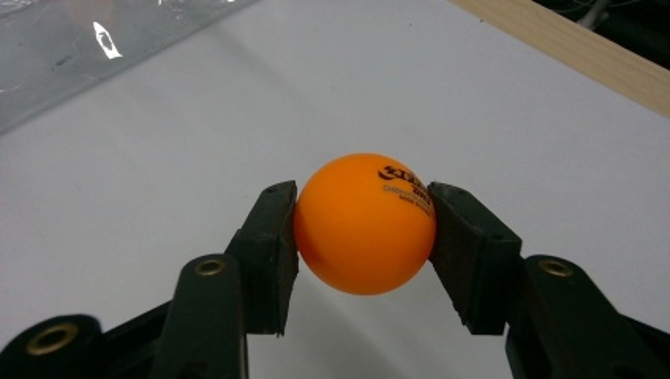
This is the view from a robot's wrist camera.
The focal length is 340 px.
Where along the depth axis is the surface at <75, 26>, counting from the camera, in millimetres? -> 249 mm
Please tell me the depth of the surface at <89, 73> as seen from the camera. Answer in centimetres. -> 22.7 cm
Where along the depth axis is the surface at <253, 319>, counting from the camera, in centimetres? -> 7.3 cm
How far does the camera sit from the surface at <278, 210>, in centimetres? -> 8.3 cm
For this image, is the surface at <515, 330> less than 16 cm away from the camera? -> yes
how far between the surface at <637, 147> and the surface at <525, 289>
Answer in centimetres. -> 22.2 cm
